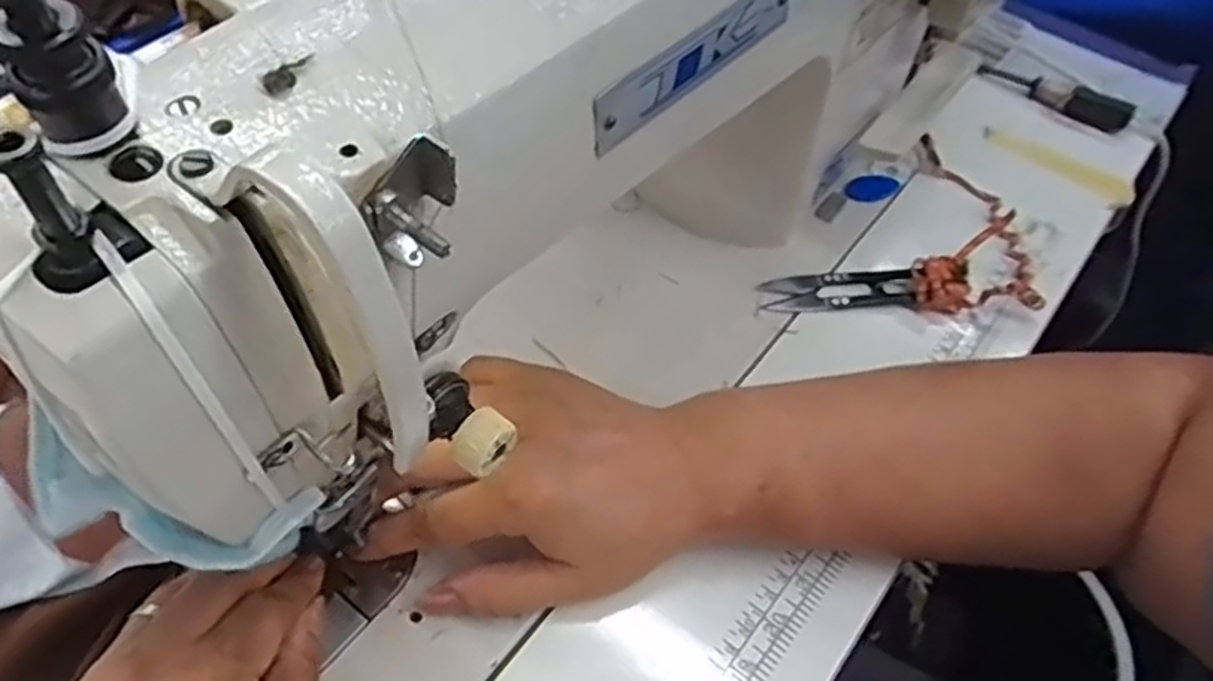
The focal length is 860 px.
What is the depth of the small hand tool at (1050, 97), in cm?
56.8
